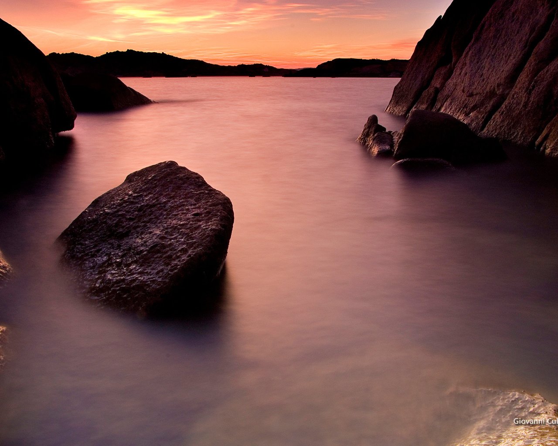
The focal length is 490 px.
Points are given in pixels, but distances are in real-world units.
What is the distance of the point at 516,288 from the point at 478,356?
122 centimetres

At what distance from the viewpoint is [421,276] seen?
13.8ft

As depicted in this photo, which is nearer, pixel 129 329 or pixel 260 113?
pixel 129 329

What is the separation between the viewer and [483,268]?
171 inches

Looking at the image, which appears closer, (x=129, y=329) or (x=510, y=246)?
(x=129, y=329)

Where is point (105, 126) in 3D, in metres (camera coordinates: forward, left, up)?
(14.65, 5.19, 2.87)

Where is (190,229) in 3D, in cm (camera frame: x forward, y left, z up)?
(381, 69, -5)

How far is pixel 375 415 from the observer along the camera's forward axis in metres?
2.53

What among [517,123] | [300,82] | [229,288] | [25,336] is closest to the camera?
[25,336]

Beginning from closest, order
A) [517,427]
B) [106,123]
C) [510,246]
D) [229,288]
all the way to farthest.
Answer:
1. [517,427]
2. [229,288]
3. [510,246]
4. [106,123]

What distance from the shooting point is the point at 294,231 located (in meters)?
5.46

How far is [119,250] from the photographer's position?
3.89 m

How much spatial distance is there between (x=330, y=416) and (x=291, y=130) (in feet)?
40.3

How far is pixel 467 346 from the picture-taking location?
310 cm

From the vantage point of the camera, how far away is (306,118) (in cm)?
1722

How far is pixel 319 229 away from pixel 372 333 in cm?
239

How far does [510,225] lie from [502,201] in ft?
3.40

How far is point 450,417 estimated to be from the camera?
249 centimetres

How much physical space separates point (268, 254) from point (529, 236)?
282cm

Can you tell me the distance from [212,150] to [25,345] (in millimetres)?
8229

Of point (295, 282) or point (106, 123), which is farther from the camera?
point (106, 123)

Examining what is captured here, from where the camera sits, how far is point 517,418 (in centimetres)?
239

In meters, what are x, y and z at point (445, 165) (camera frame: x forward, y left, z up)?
(8.33, -2.82, 0.97)
